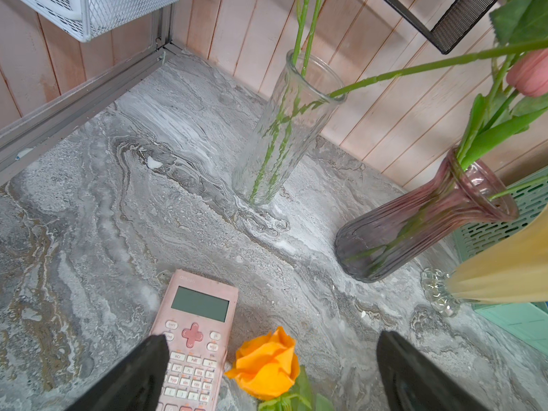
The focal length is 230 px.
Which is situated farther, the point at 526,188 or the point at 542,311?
the point at 526,188

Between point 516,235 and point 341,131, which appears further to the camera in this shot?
point 341,131

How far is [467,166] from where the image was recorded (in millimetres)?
258

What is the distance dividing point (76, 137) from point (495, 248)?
0.64 m

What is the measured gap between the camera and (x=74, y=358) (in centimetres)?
19.9

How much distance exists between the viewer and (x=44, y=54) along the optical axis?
0.32m

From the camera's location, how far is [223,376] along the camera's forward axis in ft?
0.79

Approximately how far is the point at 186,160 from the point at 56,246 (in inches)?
7.24

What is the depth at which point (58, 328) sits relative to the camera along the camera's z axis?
205mm

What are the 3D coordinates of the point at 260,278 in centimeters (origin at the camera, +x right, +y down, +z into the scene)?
(-1.8, 9.3, 31.3)

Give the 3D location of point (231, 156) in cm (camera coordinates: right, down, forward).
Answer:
(-7.5, -8.0, 40.3)

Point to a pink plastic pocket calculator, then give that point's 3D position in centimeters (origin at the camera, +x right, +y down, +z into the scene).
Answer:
(198,320), at (-8.0, 11.5, 24.3)

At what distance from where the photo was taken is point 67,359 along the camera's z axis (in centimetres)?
19.7

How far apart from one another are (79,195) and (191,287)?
166 millimetres

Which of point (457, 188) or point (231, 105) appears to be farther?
point (231, 105)

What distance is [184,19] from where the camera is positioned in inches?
20.23

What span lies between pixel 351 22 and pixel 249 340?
0.55m

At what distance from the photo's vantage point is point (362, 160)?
2.084 ft
